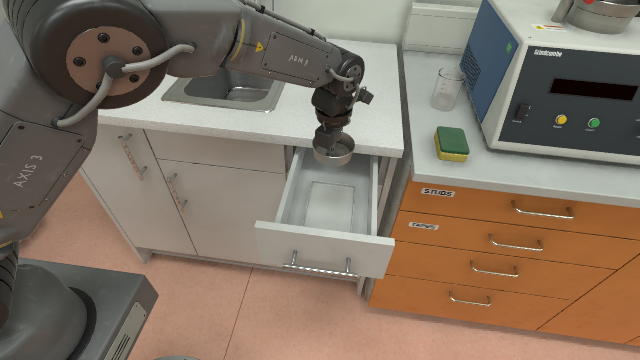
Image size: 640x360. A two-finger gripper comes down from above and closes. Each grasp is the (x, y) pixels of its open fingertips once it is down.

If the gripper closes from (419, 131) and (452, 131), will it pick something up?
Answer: No

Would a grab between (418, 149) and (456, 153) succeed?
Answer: No

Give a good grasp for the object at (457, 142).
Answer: [[432, 149], [469, 155]]

